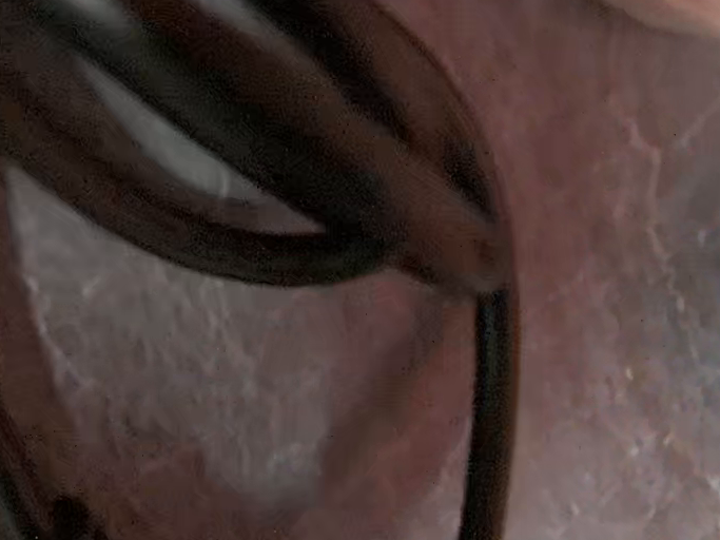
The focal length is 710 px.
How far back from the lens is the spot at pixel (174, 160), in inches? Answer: Looking through the camera, the spot at pixel (174, 160) is about 2.8 inches away.
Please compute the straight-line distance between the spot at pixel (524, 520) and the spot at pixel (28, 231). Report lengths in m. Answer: The straight-line distance between the spot at pixel (524, 520) and the spot at pixel (28, 231) is 0.090 metres.
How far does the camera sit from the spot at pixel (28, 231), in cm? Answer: The z-distance from the camera to the spot at pixel (28, 231) is 6.6 centimetres.
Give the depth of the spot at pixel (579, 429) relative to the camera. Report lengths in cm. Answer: The estimated depth of the spot at pixel (579, 429) from the camera is 12.0 centimetres.
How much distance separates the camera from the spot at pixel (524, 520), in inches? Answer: The spot at pixel (524, 520) lies at roughly 4.8 inches from the camera.
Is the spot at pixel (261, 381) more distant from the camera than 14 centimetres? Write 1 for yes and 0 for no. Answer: 0
